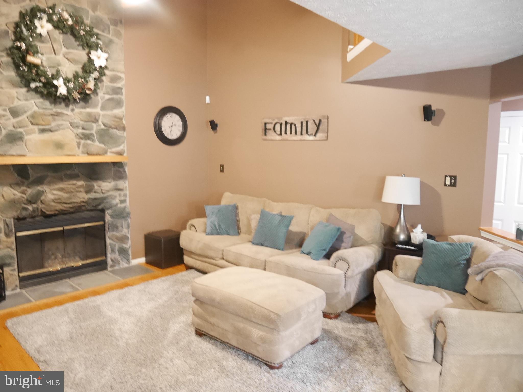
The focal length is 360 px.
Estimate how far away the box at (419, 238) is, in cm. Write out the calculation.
Opposite edges: (410, 237), (427, 237)
True size ≈ 16.5 cm
Apparent size = 427 - 410 = 17 px
Depth = focal length × true size / apparent size = 360 × 16.5 / 17 = 349.4 cm
